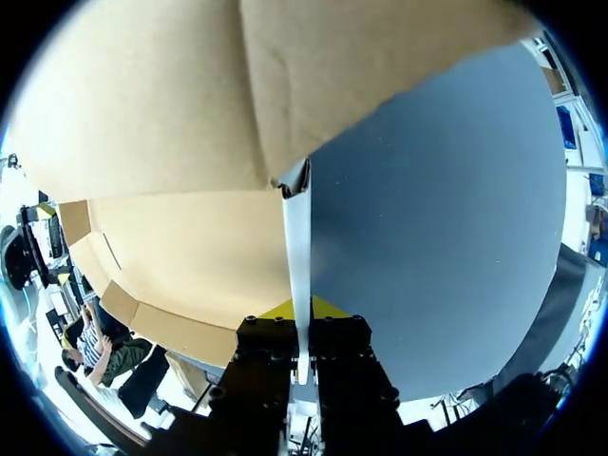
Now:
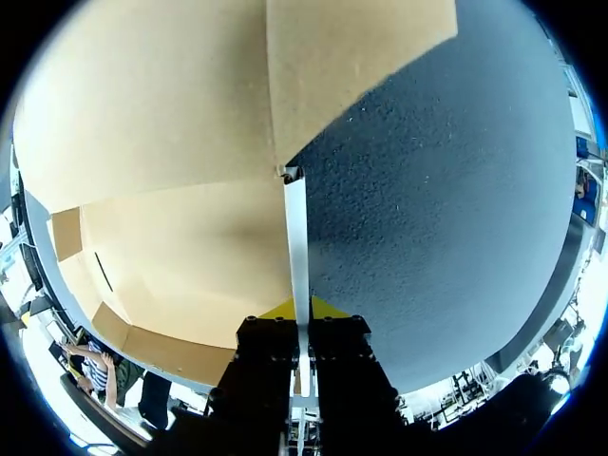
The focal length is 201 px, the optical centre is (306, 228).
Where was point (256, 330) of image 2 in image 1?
on the gripper
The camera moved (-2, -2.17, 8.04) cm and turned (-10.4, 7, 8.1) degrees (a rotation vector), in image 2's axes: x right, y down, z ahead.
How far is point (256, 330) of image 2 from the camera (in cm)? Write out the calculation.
Same point in image 1: it moves with the camera, so can't triangulate
Depth ≈ 7.2 cm
